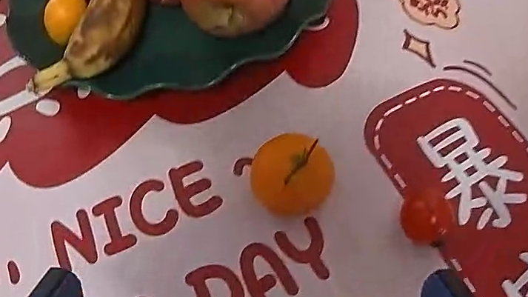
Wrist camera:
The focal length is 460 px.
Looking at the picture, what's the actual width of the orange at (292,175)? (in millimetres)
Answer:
39 millimetres
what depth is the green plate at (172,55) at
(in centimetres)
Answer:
27.8 centimetres
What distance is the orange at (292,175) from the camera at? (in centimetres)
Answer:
19.6 centimetres
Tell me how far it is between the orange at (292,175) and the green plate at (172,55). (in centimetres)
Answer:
12.6 centimetres
